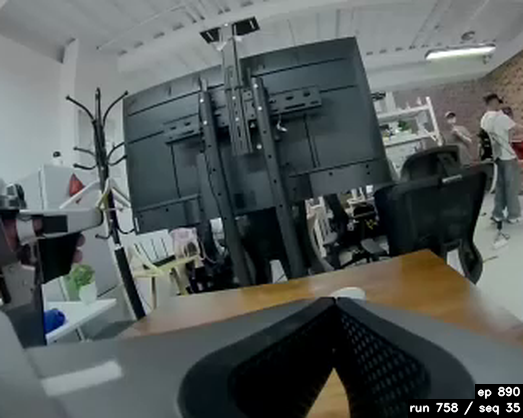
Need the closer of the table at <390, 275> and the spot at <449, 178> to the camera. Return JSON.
{"value": "table at <390, 275>"}

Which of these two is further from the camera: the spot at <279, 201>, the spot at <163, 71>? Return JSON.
{"value": "spot at <163, 71>"}

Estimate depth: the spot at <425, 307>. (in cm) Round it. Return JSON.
{"value_cm": 40}

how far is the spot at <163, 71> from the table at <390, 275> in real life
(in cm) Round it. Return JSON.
{"value_cm": 351}

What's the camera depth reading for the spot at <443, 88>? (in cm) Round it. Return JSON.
{"value_cm": 270}

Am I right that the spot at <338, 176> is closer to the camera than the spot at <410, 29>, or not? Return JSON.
{"value": true}

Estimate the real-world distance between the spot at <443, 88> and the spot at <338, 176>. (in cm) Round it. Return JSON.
{"value_cm": 346}

